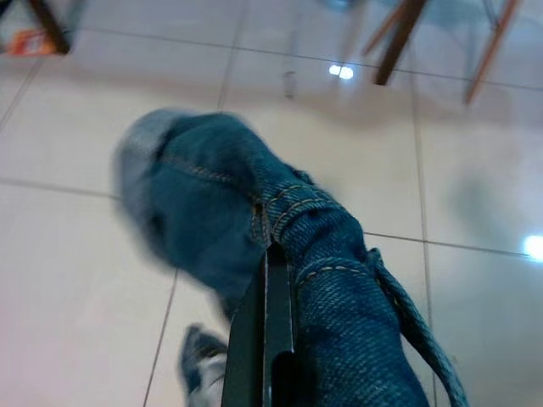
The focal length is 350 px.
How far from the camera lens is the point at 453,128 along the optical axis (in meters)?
1.01

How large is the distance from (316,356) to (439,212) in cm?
93.1

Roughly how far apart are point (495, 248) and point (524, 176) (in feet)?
0.78

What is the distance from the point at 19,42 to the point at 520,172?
1.52 metres

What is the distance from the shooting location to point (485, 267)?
2.820 feet

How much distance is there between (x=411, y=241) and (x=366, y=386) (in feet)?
2.86

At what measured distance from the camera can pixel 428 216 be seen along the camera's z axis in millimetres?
899

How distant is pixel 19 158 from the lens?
90.4 cm

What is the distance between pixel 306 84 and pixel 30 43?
0.86 metres

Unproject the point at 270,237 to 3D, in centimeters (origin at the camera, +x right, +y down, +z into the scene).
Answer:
(-0.2, 1.0, 10.5)

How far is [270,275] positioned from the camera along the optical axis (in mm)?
81

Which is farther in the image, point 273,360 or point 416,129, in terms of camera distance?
point 416,129

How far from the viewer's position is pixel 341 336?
0.235 feet

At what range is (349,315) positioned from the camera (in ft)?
0.24

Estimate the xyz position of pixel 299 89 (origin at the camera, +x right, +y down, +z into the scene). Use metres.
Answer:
(0.070, -0.343, 1.041)

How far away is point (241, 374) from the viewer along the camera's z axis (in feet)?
0.24

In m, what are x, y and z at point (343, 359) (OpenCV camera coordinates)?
(0.013, 0.031, 0.069)

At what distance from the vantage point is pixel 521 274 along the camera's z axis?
85.6cm

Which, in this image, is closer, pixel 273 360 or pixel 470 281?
pixel 273 360

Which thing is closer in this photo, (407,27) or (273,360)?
(273,360)
